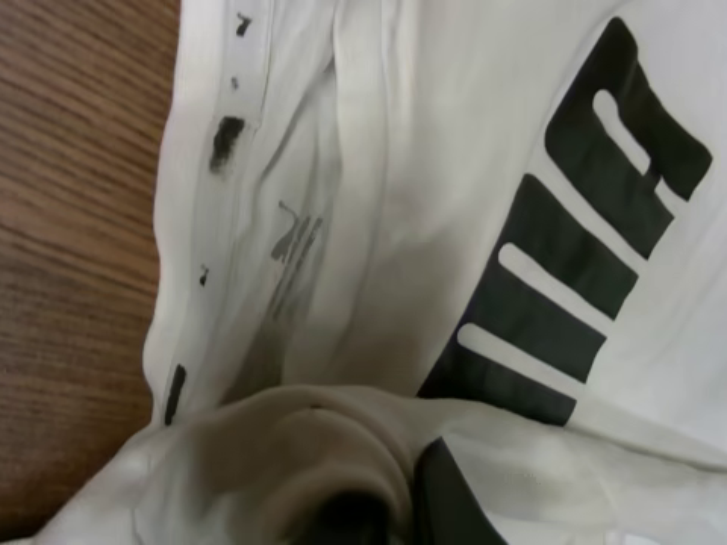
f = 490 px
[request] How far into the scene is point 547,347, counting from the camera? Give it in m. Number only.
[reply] 0.183
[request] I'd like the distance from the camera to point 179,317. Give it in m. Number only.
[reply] 0.123
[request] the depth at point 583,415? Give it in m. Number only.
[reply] 0.203
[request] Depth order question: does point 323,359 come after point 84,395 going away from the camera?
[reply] yes
